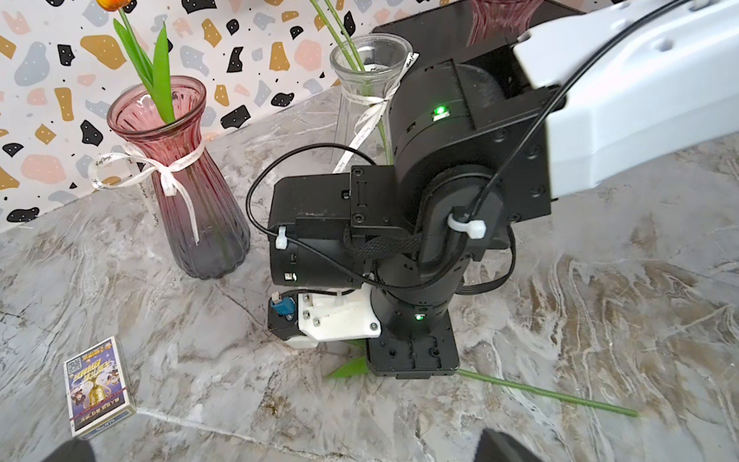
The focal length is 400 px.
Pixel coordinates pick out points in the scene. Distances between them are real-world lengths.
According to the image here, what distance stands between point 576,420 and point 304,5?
2.158 feet

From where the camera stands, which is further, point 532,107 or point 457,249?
point 457,249

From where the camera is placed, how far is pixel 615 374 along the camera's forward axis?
0.419m

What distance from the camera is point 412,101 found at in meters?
0.200

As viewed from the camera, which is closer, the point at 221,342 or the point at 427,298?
the point at 427,298

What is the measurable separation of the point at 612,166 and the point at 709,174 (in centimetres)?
51.6

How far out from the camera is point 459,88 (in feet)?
0.614

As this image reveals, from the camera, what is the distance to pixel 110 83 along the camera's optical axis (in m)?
0.530

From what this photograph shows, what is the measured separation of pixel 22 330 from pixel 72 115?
297mm

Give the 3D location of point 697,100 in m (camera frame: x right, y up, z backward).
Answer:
(0.113, 0.044, -0.170)

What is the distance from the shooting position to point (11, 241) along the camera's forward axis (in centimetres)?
50.6

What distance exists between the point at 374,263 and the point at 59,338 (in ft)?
1.404

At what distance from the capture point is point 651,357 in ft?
1.417

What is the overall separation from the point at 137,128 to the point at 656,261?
0.564m

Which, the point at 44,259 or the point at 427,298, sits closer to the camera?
the point at 427,298

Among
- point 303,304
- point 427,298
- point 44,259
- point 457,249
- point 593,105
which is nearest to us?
point 593,105

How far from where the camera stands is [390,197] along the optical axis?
219 mm

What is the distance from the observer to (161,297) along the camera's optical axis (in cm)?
45.3

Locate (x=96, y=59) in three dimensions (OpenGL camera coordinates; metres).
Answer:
(-0.392, 0.232, -0.503)

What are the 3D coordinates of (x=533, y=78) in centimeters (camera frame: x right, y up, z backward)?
(6.3, 5.7, -17.7)

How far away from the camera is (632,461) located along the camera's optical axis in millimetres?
373

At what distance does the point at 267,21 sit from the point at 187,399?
0.560 m

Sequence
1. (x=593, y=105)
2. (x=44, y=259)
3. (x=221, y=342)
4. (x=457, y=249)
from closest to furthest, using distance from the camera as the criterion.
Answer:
(x=593, y=105), (x=457, y=249), (x=221, y=342), (x=44, y=259)
